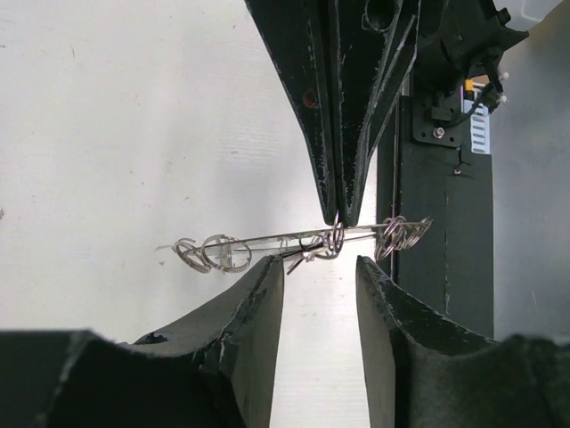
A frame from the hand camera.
Depth-wise, of the spot at [351, 171] and the spot at [149, 301], the nearer is the spot at [351, 171].
Depth-wise, of the spot at [379, 171] and the spot at [311, 68], the nearer is the spot at [311, 68].
Depth-wise, of the spot at [533, 230] and the spot at [1, 158], the nearer is the spot at [1, 158].
The direct distance between the spot at [149, 301] and the spot at [311, 68] works out to 34.9 centimetres.
The camera sees the spot at [266, 205] at a depth of 43.5 centimetres.
Straight-line distance, the spot at [533, 230] to the spot at [351, 171]: 46.2 centimetres.
The estimated distance from the spot at [379, 171] to the spot at [1, 158] is 39.9 centimetres.
